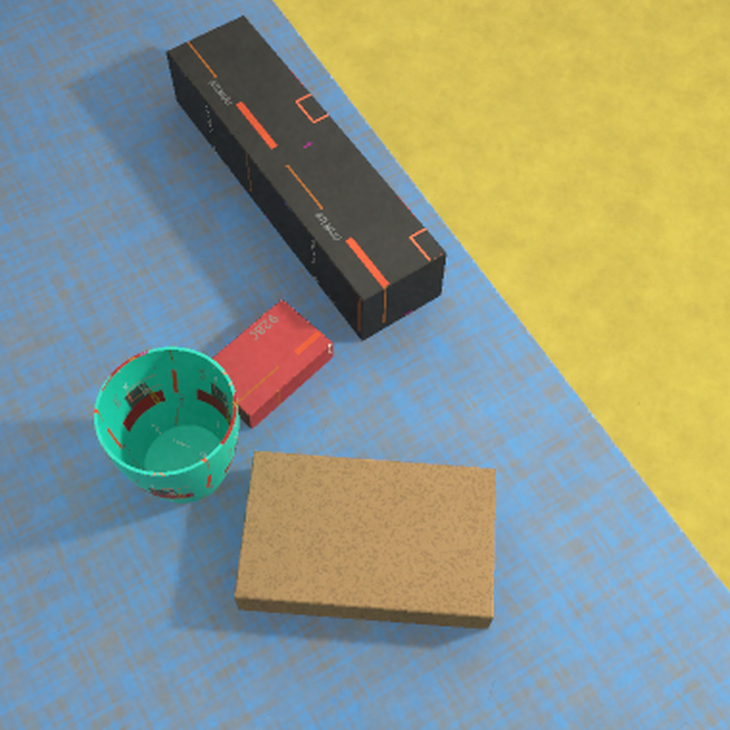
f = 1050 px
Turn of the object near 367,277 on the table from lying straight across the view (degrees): 56°
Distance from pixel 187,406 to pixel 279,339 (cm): 7 cm
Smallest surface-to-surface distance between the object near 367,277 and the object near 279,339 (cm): 2 cm
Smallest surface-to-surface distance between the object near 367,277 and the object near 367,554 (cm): 9 cm
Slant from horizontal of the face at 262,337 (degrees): 0°
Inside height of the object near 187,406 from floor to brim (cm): 7 cm
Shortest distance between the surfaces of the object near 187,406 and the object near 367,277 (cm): 10 cm
